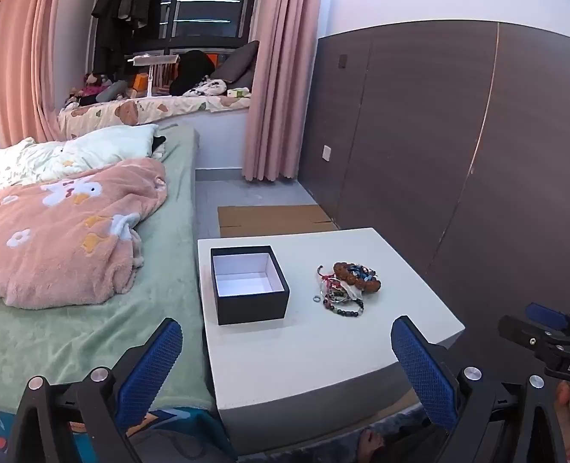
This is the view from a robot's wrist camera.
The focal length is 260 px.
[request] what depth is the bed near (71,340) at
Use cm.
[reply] 27 centimeters
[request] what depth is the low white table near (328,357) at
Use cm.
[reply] 34 centimeters
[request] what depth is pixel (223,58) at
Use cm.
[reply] 224 centimeters
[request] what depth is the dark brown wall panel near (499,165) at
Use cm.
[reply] 58 centimeters
